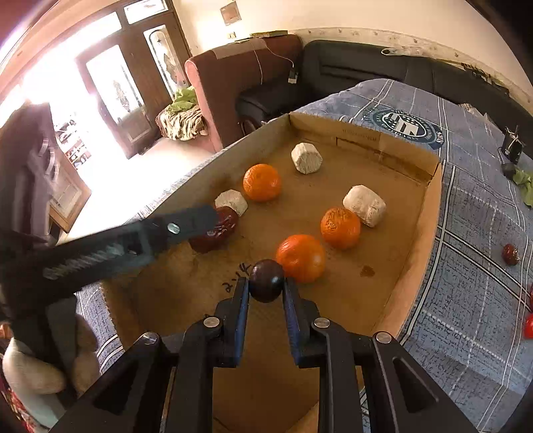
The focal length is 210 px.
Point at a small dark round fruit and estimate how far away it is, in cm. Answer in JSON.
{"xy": [267, 277], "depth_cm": 11.4}
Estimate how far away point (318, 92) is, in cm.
116.6
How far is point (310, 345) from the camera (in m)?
0.068
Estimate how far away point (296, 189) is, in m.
0.198
